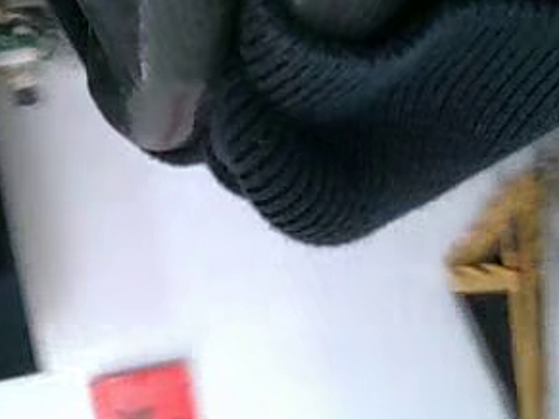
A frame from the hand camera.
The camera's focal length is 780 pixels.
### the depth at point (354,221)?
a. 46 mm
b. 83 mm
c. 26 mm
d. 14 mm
b. 83 mm

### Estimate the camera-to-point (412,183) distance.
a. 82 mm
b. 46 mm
a. 82 mm

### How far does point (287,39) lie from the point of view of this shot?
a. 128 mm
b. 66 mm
b. 66 mm

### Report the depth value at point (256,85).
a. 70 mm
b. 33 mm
a. 70 mm

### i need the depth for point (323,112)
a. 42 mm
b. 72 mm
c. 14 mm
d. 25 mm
b. 72 mm

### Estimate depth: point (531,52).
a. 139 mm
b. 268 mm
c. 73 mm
c. 73 mm

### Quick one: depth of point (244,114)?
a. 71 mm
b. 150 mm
a. 71 mm

